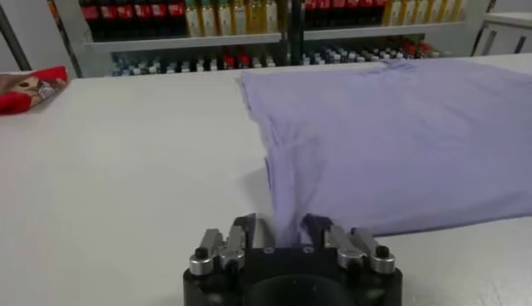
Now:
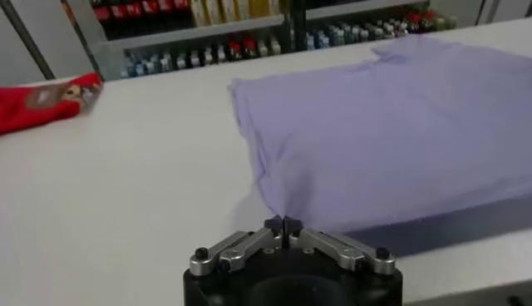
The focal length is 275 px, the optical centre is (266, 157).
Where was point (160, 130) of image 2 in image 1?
[124, 136]
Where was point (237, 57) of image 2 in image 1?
[231, 69]
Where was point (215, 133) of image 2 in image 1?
[192, 146]
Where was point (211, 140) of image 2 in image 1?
[186, 153]
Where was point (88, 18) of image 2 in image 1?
[75, 18]
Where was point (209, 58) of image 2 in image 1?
[200, 69]
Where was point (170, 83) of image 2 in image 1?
[149, 86]
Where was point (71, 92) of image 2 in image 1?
[26, 85]
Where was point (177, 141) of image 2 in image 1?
[143, 152]
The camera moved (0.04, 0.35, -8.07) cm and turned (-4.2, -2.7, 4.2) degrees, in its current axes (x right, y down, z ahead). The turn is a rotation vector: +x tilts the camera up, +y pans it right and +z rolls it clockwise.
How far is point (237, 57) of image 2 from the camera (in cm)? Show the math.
Same point in image 1: (231, 69)
Lens distortion: small
Corrected for the turn = (231, 69) rotated by (4.2, 2.7, -4.2) degrees = (236, 49)
Disparity in y = 49 - 57 = -8 px, too small to triangulate
Depth by eye ~ 140.9 cm
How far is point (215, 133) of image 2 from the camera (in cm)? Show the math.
Same point in image 1: (192, 146)
Lens distortion: small
Corrected for the turn = (192, 146) rotated by (4.2, 2.7, -4.2) degrees = (204, 131)
Disparity in x = 204 - 215 = -11 px
Pixels from centre = 204 - 266 = -62 px
Depth = (focal length * move right - pixels from centre * move ahead) / disparity = (275 * 0.04 - (-62) * (-8.07)) / (-11) = (11 - 500.34) / (-11) = -489.34 / (-11) = 44.5 cm
